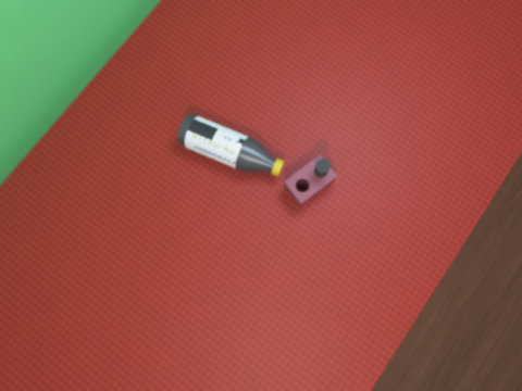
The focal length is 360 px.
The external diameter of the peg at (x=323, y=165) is 0.9 inches.
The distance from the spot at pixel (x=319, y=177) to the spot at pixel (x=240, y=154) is 5.5 inches.
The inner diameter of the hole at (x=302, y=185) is 1.0 inches.
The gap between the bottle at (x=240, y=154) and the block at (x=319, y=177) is 0.7 inches.
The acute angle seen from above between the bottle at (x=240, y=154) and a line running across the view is 24°.
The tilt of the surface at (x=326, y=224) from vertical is 90°.
